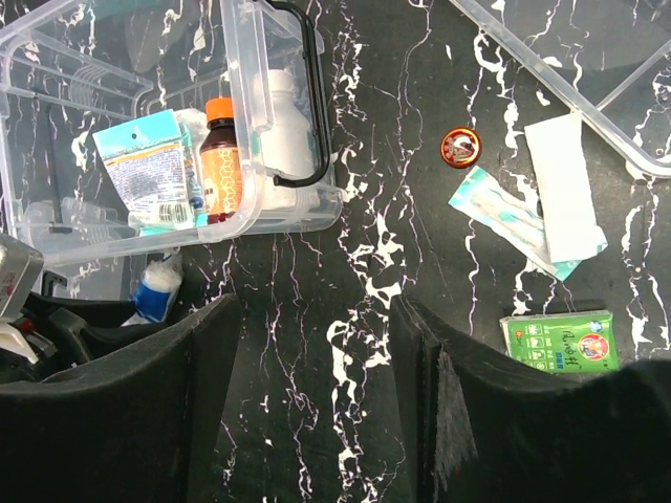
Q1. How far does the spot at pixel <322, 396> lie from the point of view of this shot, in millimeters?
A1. 333 mm

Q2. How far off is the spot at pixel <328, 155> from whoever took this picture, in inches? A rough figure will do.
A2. 10 in

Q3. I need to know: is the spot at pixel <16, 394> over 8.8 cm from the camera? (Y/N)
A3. N

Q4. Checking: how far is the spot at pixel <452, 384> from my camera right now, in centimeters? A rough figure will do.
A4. 8 cm

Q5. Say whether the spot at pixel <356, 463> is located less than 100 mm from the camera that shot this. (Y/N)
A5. N

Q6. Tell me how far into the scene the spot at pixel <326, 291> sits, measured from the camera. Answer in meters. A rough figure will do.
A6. 0.33 m

